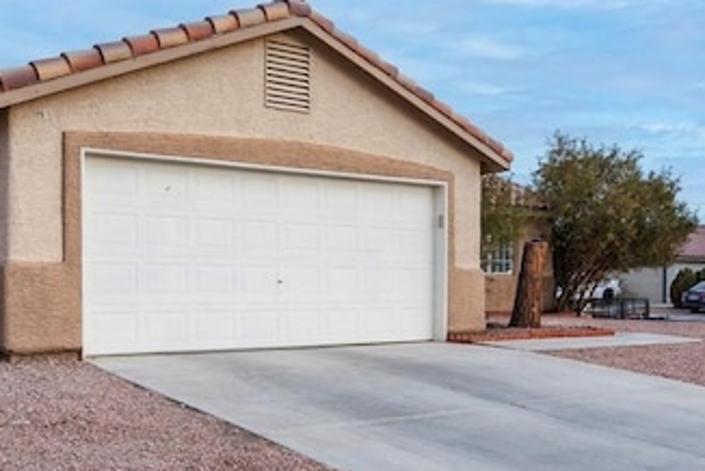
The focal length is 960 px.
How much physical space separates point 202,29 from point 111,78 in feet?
4.47

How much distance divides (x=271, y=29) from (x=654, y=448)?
795 centimetres

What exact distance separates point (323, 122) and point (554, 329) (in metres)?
5.78

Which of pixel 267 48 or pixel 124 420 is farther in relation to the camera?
pixel 267 48

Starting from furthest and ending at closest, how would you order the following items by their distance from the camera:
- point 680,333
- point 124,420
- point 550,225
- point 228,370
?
point 550,225 → point 680,333 → point 228,370 → point 124,420

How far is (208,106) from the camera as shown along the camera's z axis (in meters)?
13.1

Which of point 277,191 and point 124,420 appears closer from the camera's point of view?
point 124,420

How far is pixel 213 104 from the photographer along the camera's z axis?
1309 cm

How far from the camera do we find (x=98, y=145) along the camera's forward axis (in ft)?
39.8

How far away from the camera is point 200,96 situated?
13004mm

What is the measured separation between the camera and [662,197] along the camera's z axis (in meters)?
24.9

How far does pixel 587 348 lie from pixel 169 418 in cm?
781

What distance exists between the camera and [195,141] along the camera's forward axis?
41.9 feet

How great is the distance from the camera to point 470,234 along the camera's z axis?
51.8ft

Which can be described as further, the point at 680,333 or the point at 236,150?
the point at 680,333

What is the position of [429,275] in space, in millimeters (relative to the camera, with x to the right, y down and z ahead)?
(1233, 641, 15310)

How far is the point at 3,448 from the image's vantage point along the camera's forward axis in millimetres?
7158

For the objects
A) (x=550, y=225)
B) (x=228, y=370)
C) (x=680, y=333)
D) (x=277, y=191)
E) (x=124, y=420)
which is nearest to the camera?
(x=124, y=420)

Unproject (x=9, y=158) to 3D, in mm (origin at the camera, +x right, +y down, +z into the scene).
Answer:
(-4009, -891, 11584)

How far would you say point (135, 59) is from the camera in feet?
40.2

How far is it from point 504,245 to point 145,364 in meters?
13.4

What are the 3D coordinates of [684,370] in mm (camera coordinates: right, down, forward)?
(4380, 1779, 12401)

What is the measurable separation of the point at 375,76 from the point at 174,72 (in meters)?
3.12
